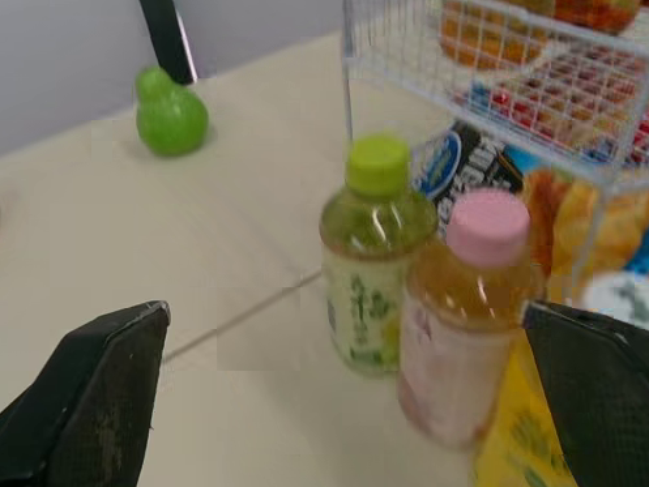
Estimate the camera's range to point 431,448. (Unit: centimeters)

28.1 cm

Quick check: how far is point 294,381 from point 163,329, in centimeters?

23.5 cm

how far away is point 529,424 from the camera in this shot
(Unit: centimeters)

19.5 cm

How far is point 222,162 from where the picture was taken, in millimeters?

508 mm

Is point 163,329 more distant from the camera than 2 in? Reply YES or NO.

YES

